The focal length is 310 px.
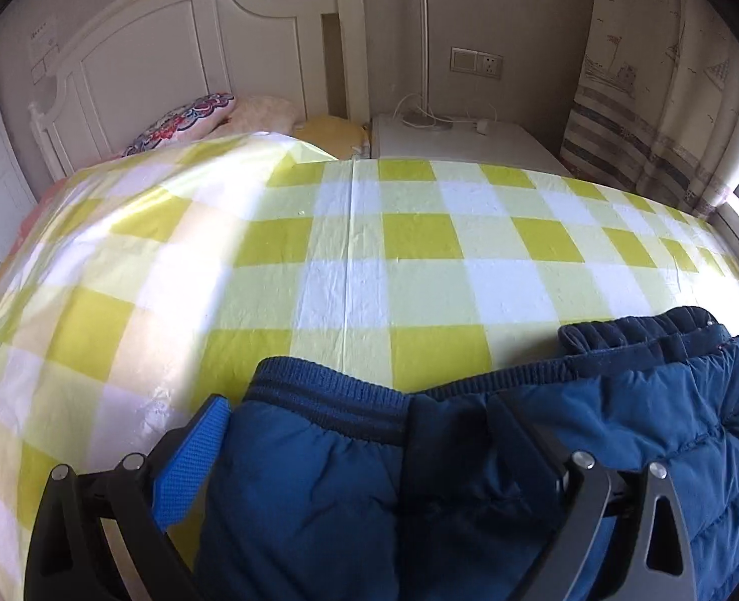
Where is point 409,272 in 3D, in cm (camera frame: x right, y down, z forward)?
(2.6, -1.8, 19.8)

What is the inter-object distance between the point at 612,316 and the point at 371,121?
89.7 centimetres

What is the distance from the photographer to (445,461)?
9.7cm

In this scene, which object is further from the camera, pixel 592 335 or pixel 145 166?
pixel 145 166

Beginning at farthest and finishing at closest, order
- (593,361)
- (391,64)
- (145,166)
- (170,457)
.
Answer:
(391,64) → (145,166) → (593,361) → (170,457)

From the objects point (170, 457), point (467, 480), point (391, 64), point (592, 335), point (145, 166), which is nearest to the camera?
point (170, 457)

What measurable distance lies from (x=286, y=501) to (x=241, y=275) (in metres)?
0.154

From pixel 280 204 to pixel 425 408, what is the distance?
0.210m

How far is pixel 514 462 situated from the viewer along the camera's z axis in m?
0.081

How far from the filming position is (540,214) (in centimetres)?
24.3

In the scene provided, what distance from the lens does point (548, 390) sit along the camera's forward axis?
4.19 inches

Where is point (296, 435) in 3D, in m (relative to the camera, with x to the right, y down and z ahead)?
(-0.025, 0.047, 0.098)

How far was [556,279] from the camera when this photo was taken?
0.194 m

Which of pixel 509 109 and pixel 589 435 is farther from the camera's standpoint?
pixel 509 109

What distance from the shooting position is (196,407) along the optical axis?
13.9cm

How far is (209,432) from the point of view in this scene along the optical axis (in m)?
0.084

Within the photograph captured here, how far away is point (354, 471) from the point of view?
0.096 m

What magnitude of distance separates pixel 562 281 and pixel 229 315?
0.227m

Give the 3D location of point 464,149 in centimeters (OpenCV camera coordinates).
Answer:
(23.5, -37.1, 67.6)

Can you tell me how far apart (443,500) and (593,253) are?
233 millimetres

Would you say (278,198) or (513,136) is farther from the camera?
(513,136)

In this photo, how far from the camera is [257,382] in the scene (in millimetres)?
113

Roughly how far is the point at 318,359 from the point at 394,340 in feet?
0.136
